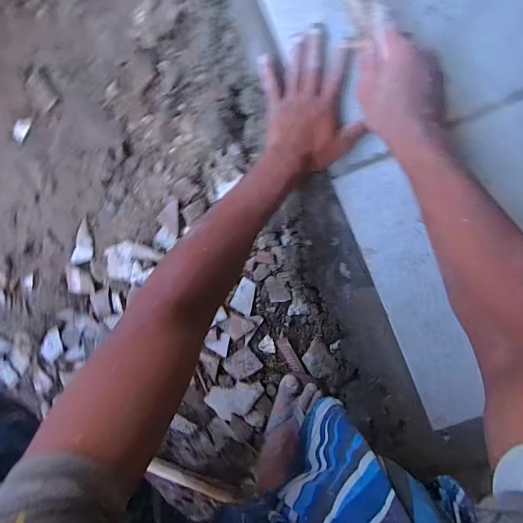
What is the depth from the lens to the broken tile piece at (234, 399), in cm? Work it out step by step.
Edges: (203, 400), (263, 390)
True size across the line of sight ≈ 11.2 cm
Size in pixels = sqrt((263 - 203)^2 + (400 - 390)^2) = 61 px
Focal length ≈ 330 px
Depth = focal length * true size / size in pixels = 330 * 11.2 / 61 = 60.6 cm
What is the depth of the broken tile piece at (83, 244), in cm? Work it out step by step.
Edges: (86, 216), (74, 265)
True size across the line of sight ≈ 9.2 cm
Size in pixels = sqrt((86 - 74)^2 + (265 - 216)^2) = 50 px
Depth = focal length * true size / size in pixels = 330 * 9.2 / 50 = 60.7 cm
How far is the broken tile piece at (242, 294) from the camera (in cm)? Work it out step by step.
Edges: (253, 281), (238, 312)
True size across the line of sight ≈ 6.0 cm
Size in pixels = sqrt((253 - 238)^2 + (312 - 281)^2) = 34 px
Depth = focal length * true size / size in pixels = 330 * 6.0 / 34 = 58.2 cm
